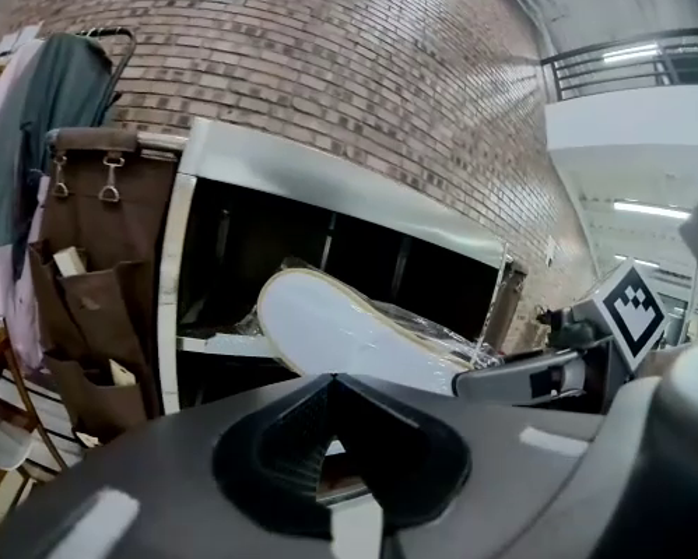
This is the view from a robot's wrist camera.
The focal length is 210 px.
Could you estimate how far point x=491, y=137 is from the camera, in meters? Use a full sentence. Measured from the camera, point x=491, y=137 is 1.159 meters away.
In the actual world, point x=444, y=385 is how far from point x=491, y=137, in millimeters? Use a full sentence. Measured in 3D, the distance from point x=444, y=385 to point x=491, y=137 is 1722 millimeters.
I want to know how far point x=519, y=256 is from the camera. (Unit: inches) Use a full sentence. The range from the camera to point x=519, y=256 is 63.7 inches.
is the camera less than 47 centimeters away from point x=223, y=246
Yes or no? No.
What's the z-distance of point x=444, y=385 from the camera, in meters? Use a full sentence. The estimated depth of point x=444, y=385 from the camera is 0.166 meters.
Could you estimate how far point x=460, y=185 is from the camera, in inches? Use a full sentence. From the viewpoint of this photo, point x=460, y=185 is 43.5 inches away.
